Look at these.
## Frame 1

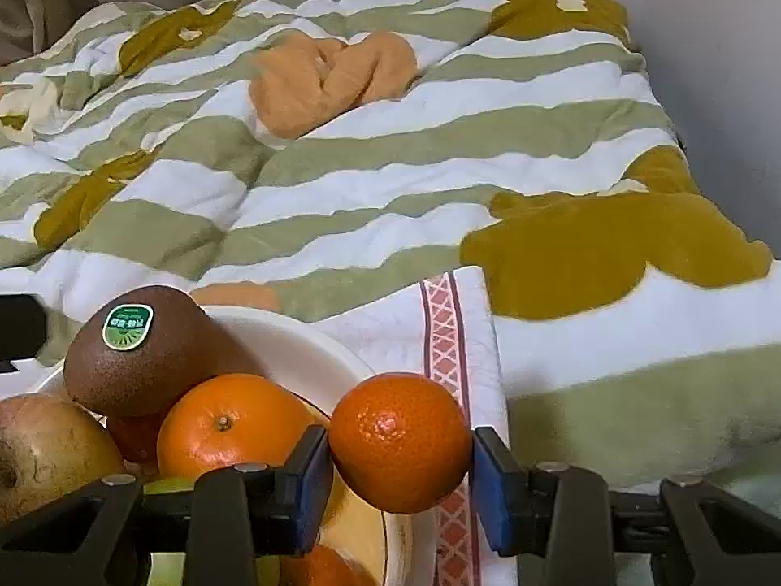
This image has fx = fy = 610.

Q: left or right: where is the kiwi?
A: left
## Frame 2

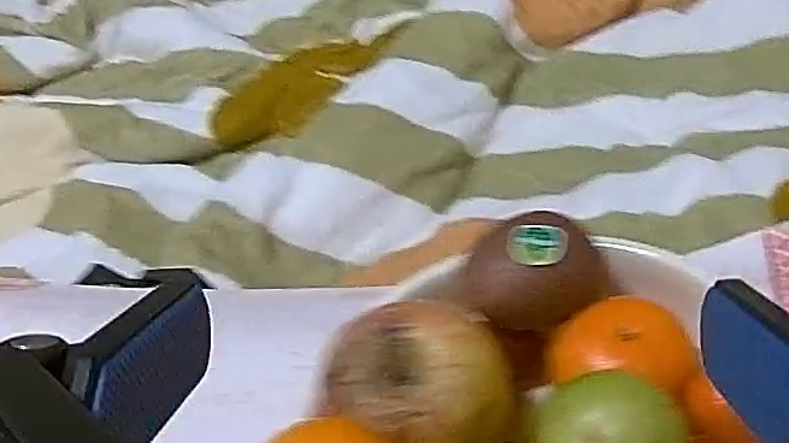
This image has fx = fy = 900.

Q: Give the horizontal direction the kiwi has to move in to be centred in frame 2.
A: left
